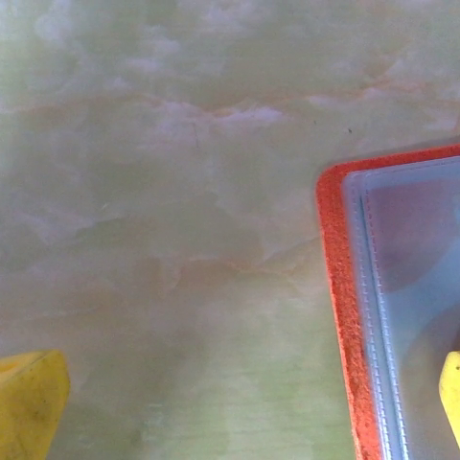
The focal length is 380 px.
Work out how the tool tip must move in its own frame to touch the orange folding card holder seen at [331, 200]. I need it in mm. Right: 21 mm, up: 28 mm, forward: 28 mm
